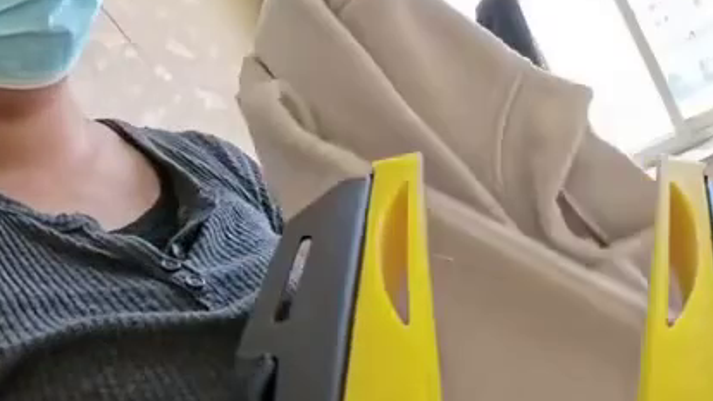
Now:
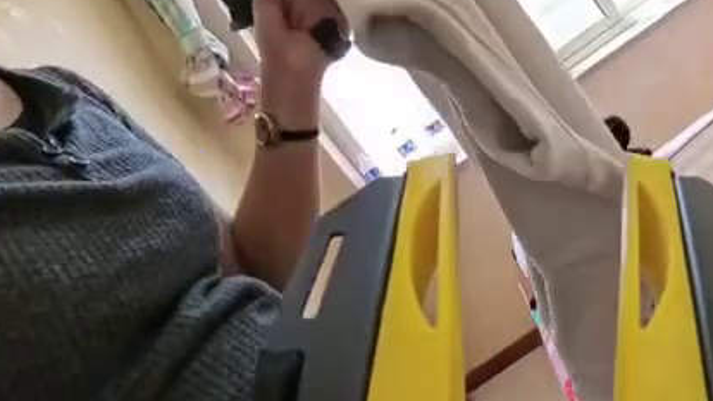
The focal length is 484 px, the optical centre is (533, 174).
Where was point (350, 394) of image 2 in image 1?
on the gripper
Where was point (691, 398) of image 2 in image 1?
moved
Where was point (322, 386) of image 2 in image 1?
on the gripper
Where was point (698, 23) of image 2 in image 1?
out of view
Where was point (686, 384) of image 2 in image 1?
moved
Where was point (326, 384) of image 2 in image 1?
on the gripper
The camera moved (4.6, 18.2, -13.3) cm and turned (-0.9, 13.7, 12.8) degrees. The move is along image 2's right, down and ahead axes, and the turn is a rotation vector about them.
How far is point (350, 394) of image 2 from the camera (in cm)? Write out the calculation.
Same point in image 1: it moves with the camera, so can't triangulate
Estimated depth ~ 6.6 cm
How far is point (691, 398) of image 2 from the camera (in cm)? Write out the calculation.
Same point in image 1: it moved, so can't triangulate
Estimated depth ~ 6.6 cm
